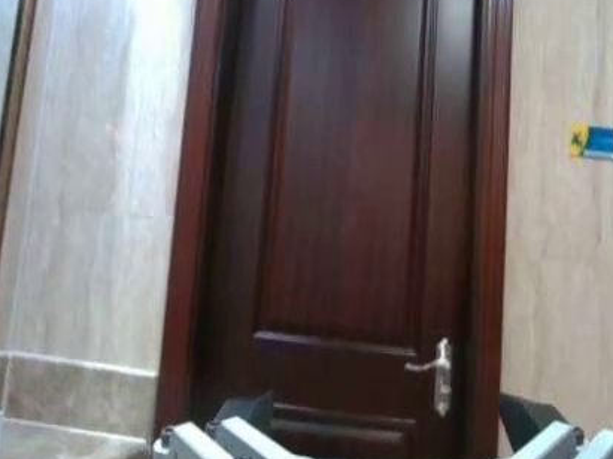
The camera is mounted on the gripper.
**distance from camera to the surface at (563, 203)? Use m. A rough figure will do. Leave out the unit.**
1.09

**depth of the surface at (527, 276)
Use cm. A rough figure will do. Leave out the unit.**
108

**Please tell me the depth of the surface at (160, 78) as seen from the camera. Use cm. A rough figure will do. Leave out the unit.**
127

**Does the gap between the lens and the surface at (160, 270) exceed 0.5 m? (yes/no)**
Yes.

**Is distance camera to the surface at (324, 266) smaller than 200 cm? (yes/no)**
Yes.

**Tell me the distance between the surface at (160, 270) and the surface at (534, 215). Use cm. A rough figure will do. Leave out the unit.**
90

